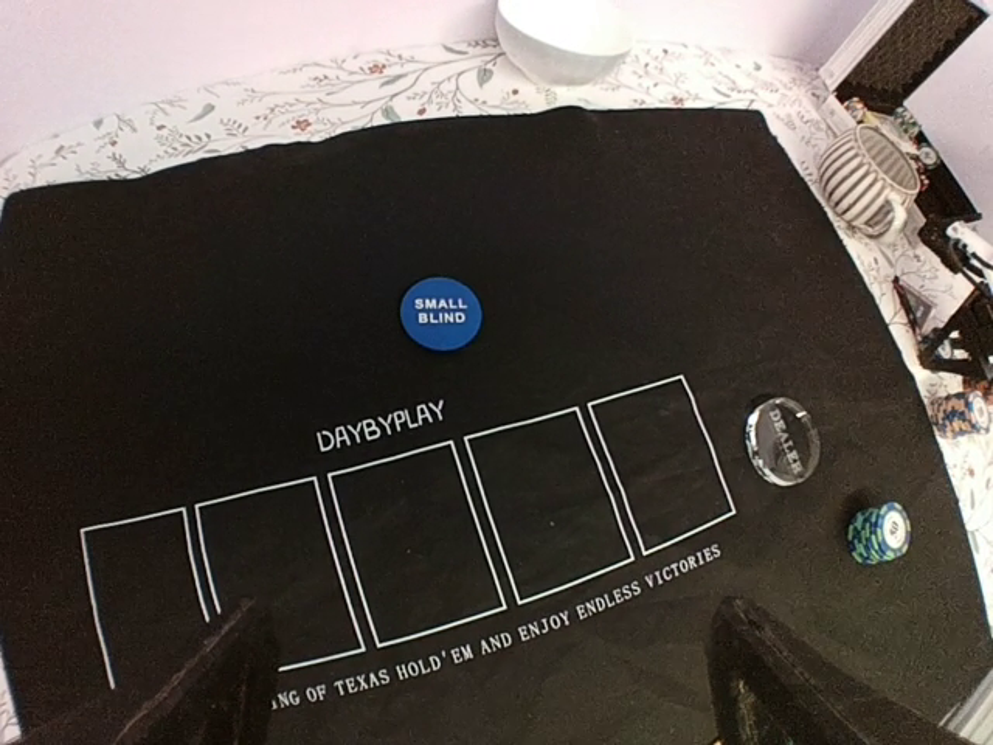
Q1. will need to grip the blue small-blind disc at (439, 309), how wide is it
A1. Around 4.9 cm across.

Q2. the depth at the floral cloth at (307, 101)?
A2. Close to 37.5 cm.

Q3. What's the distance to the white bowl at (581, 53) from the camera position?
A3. Somewhere near 35.2 cm.

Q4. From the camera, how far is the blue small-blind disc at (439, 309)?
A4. Approximately 31.7 cm.

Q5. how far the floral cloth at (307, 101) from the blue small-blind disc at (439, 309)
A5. Around 22.2 cm.

